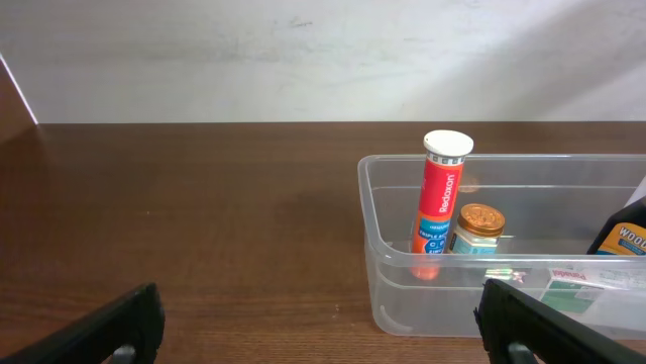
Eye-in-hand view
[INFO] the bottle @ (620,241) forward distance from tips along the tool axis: 15.8 cm
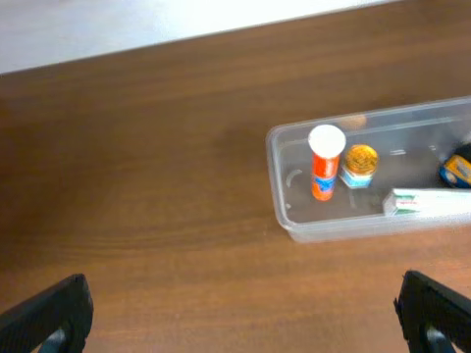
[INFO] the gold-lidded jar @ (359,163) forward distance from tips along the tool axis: 30.0 cm
